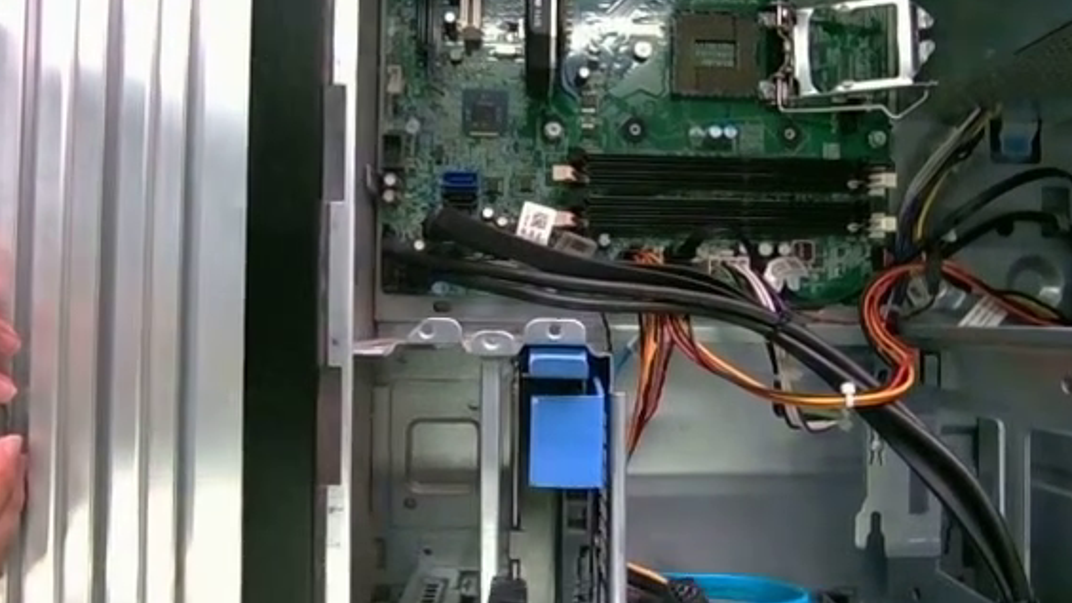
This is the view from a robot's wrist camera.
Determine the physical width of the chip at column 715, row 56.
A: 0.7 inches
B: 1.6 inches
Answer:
B
